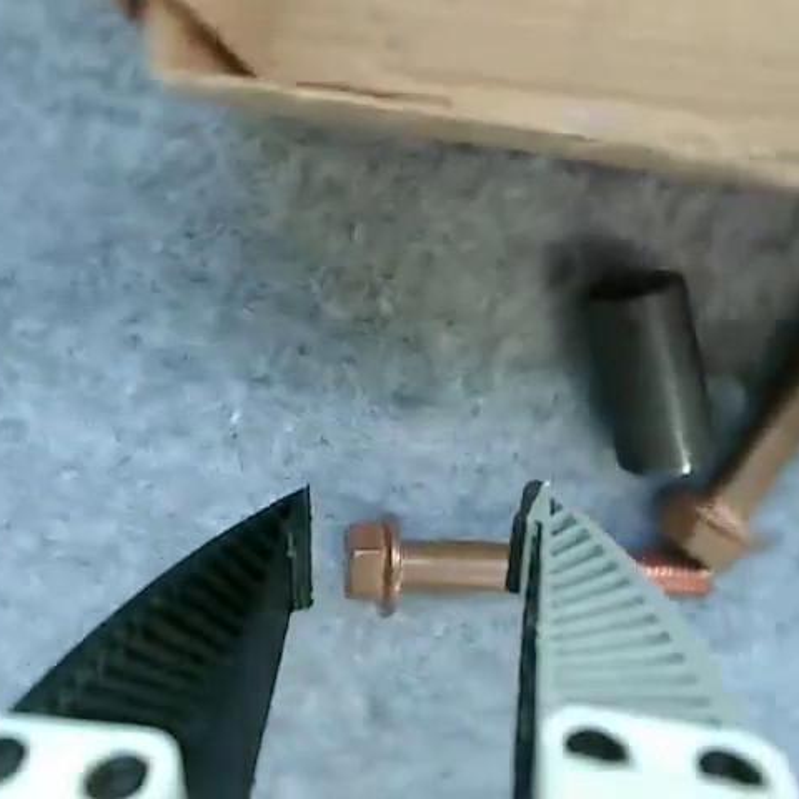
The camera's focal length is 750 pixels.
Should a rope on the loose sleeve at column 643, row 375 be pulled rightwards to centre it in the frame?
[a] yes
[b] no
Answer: b
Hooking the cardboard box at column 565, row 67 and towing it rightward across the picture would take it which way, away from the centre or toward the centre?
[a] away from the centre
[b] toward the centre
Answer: a
